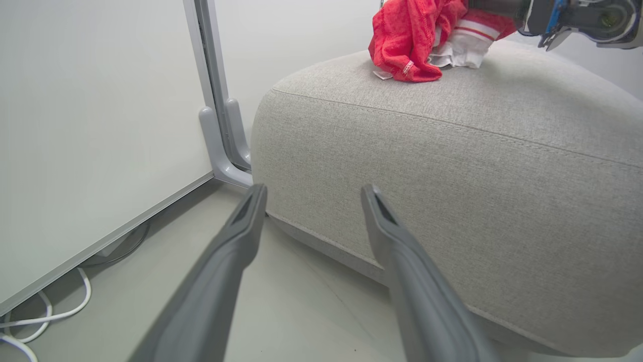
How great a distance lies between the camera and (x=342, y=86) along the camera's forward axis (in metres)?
0.327

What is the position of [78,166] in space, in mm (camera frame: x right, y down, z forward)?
(-394, -11, 381)

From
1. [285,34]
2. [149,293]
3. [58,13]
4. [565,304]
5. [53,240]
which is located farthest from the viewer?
[285,34]

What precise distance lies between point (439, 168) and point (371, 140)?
0.261 ft

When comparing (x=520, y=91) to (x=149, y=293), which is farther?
(x=149, y=293)

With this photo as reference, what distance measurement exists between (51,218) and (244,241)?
1.615 ft

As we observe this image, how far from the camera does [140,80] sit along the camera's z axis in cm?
42.9

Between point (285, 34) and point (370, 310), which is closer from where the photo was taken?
point (370, 310)

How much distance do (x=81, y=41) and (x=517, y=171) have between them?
0.580 m

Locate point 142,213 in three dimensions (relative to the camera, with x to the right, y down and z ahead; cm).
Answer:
(-37.0, 8.2, 49.9)

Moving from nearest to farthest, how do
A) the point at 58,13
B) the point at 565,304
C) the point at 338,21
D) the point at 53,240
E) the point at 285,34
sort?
the point at 565,304 < the point at 58,13 < the point at 53,240 < the point at 285,34 < the point at 338,21

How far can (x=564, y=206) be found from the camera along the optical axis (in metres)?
0.209

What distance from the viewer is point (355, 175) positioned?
12.13 inches

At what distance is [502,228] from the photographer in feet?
0.785

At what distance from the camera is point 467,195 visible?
0.247 metres

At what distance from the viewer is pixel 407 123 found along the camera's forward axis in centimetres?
26.9

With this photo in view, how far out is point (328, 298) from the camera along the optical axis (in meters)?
0.441

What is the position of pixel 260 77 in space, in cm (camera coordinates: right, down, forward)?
(-17.1, -27.3, 69.1)

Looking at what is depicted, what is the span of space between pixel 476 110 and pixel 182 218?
0.638 metres

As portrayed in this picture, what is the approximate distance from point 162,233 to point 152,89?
319 millimetres

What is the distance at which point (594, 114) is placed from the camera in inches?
9.01

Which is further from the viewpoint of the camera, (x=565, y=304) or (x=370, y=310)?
(x=370, y=310)

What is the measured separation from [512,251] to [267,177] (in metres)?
0.336
